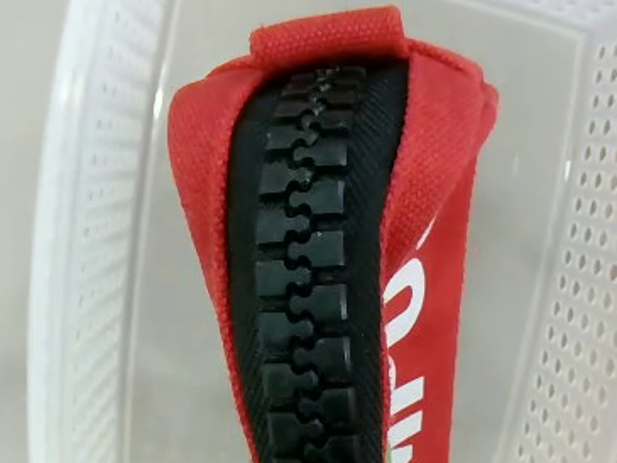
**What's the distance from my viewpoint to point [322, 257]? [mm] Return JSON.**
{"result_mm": 79}

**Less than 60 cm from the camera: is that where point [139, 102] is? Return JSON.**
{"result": true}

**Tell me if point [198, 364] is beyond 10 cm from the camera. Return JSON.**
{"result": true}

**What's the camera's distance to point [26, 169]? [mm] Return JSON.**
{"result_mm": 250}

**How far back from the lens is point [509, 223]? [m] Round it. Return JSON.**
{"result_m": 0.27}

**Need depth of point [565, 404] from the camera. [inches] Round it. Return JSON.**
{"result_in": 9}

